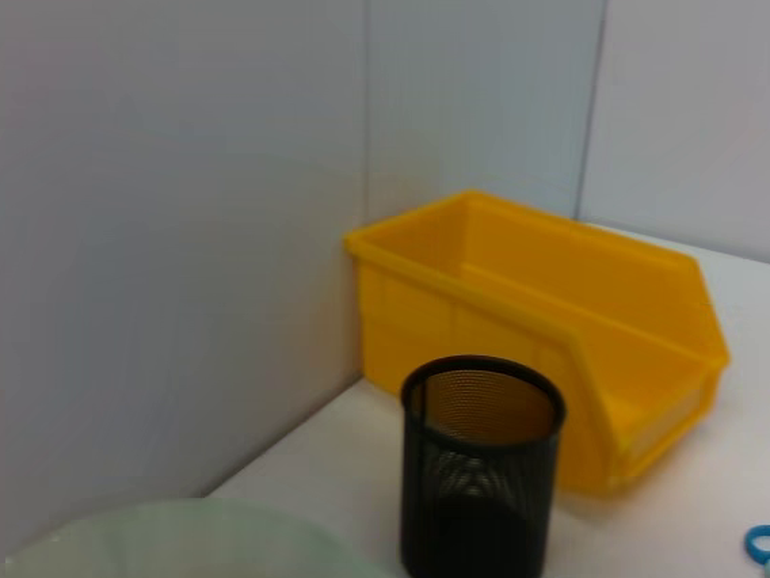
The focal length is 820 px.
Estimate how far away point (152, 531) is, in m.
0.411
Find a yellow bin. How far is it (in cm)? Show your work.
Pixel: (645, 349)
Edge pixels: (359, 290), (713, 398)
Size in pixels = √((713 - 359)² + (398 - 290)²) = 370 px
Physical size ≈ 24.2 cm
Distance = focal length · physical size / size in pixels = 820 · 24.2 / 370 = 53.6 cm
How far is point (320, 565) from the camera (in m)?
0.394
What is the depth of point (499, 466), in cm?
39.1
